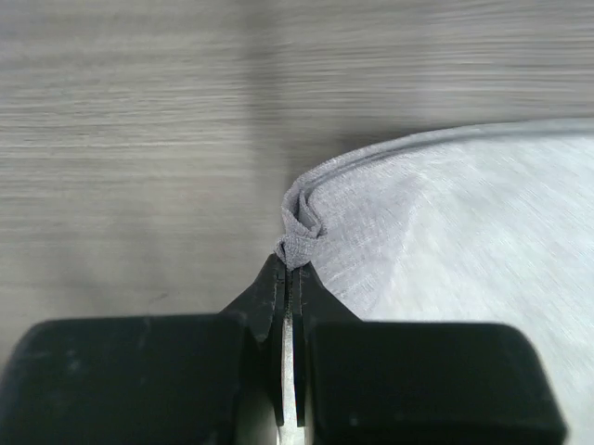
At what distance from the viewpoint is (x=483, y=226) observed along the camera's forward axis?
196 millimetres

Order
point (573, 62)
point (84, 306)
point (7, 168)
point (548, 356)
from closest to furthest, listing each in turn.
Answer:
point (573, 62), point (7, 168), point (548, 356), point (84, 306)

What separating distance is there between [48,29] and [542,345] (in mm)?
330

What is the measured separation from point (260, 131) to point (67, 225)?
0.139m

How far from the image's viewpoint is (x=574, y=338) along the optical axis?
0.751ft

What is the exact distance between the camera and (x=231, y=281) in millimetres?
234

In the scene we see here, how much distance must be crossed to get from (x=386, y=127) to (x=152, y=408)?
0.561 ft

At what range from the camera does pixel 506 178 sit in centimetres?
18.3

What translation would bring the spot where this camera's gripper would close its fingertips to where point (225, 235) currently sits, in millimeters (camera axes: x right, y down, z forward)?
(-41, -10, 68)

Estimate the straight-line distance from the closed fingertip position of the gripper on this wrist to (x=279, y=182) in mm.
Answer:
63

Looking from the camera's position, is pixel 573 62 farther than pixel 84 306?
No

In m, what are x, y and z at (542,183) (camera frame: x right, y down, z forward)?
(0.124, -0.020, 0.182)

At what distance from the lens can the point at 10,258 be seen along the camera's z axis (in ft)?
0.789

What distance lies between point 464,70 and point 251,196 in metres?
0.122

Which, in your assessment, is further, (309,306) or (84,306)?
(84,306)

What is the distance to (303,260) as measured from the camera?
0.136 m

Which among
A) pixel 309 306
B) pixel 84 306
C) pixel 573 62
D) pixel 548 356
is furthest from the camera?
pixel 84 306

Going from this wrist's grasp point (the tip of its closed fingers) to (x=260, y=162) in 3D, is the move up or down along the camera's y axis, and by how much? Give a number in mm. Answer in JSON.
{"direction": "up", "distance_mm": 50}

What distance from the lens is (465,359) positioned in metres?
0.033

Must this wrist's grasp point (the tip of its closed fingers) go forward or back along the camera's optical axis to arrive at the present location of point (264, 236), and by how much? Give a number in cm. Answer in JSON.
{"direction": "forward", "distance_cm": 6.6}

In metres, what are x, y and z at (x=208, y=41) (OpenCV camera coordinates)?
(-0.041, -0.083, 0.166)

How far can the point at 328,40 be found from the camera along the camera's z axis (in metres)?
0.162

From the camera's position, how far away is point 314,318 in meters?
0.083

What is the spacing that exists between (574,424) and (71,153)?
0.382m

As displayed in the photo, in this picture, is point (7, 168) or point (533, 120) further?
point (7, 168)

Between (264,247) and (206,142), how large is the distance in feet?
0.228

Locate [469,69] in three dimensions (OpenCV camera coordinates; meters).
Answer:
(0.078, -0.070, 0.163)
